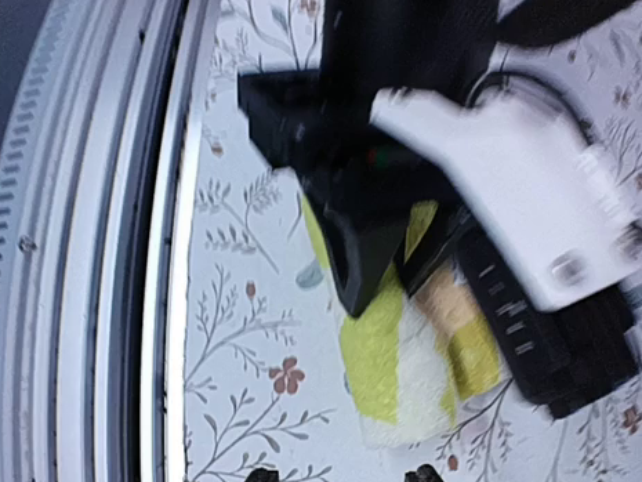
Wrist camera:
Is point (x=470, y=388) nearer to the point the photo was taken from than point (x=214, y=333)? Reply YES or NO. Answer: YES.
Tell which is farther away: point (x=605, y=435) or point (x=613, y=267). Tell me briefly. Answer: Point (x=605, y=435), by depth.
In three-dimensional space, how far apart are point (x=605, y=435) and point (x=470, y=388) (centimeters)? A rough figure will do. Tell me briefly. Answer: Roughly 8 centimeters in a straight line.
Tell me the distance from the viewpoint to point (x=294, y=323). Report lengths in centimeters. A rough figure will do. Tell me briefly. Answer: 24 centimeters.
Is the distance from the camera to point (x=499, y=223) greater than the distance to point (x=602, y=107)? Reply YES or NO. Answer: NO.
Length of the straight line joining point (x=613, y=267) and point (x=214, y=333) (centimeters)? A rough figure will do. Tell me briefly. Answer: Roughly 20 centimeters in a straight line.
